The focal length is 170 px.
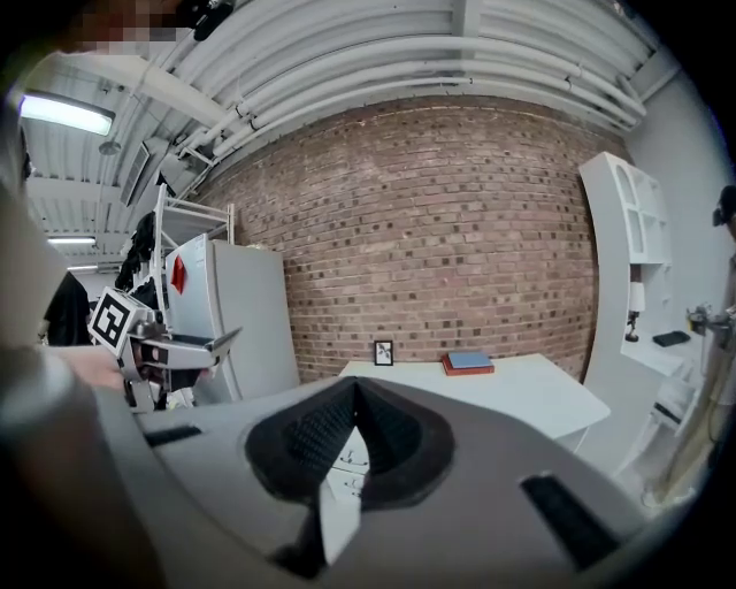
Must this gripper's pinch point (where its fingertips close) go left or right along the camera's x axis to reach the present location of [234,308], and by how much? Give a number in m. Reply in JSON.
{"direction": "left", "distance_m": 0.575}

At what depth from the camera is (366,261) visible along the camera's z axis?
997 millimetres

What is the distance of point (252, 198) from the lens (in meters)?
1.154

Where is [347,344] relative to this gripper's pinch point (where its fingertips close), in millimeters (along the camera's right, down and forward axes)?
(-78, 276, 981)

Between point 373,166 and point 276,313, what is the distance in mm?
1071

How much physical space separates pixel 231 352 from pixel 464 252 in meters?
1.258

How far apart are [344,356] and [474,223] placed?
43.98 inches

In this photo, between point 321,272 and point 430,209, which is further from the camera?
point 321,272

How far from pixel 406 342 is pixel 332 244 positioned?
73.8 cm

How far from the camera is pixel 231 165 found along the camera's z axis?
1175 mm

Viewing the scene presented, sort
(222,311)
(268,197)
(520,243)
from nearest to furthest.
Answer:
(222,311)
(520,243)
(268,197)

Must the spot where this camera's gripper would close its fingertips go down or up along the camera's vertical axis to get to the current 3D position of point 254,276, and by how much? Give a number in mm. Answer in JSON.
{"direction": "up", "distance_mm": 141}

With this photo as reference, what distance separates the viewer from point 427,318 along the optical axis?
0.942m

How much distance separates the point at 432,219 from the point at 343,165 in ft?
2.154

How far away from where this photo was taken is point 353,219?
0.984 m

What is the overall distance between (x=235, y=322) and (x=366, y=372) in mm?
726

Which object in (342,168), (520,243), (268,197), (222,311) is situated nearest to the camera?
(222,311)

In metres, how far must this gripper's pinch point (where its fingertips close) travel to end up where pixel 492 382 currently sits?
0.897

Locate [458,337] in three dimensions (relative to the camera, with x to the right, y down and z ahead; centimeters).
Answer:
(55.7, 25.4, 90.3)

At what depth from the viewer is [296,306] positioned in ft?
3.794

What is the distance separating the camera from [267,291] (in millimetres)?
921

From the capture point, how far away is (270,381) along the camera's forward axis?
2.874 ft

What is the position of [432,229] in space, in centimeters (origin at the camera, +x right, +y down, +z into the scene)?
(39.4, -35.1, 88.1)

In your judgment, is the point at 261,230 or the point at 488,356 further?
the point at 261,230

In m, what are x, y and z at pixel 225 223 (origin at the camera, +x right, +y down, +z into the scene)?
(-1.077, -0.557, 1.126)

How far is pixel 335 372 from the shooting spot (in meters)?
1.132

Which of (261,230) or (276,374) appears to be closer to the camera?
(276,374)
